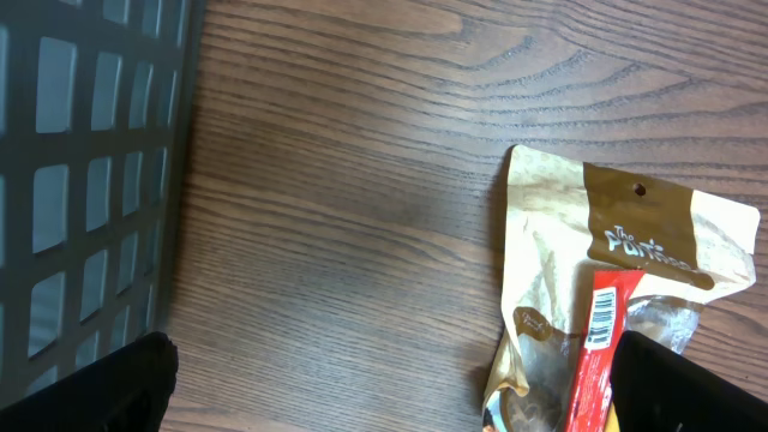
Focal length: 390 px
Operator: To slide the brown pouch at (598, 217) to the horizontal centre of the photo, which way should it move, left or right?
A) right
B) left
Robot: B)
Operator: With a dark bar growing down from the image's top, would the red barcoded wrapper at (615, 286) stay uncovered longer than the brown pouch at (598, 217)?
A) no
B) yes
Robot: B)
